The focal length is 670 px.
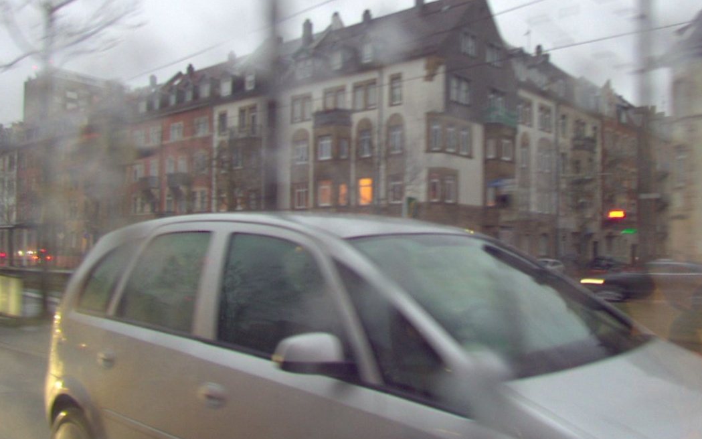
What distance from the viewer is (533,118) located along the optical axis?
55527mm

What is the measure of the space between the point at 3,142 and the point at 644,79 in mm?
46809

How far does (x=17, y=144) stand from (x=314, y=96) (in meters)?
22.2

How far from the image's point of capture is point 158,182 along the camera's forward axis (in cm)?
6929

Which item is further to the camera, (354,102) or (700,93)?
(354,102)

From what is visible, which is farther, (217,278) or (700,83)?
(700,83)

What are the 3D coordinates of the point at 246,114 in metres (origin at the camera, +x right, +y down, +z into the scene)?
(-9.24, -9.14, 60.05)

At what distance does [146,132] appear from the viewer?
71.5 meters

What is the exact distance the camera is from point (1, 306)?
12031 mm

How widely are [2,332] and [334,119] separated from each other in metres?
41.1

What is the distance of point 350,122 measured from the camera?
50.9 metres

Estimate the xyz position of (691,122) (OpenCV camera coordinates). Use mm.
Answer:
(17761, -4934, 34281)

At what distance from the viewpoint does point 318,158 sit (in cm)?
5200

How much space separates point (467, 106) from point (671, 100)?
15.5 metres

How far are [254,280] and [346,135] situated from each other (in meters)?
47.2

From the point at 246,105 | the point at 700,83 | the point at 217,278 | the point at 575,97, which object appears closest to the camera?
the point at 217,278

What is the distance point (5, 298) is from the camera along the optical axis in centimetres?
1196

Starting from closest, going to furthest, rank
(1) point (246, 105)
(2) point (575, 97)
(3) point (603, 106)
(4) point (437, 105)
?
1. (2) point (575, 97)
2. (4) point (437, 105)
3. (1) point (246, 105)
4. (3) point (603, 106)

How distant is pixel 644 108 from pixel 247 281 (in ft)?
48.5

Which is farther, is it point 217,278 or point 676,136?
point 676,136

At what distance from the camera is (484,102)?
4974cm

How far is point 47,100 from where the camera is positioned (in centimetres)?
1229

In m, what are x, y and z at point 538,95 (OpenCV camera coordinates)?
(15.93, -10.19, 56.24)
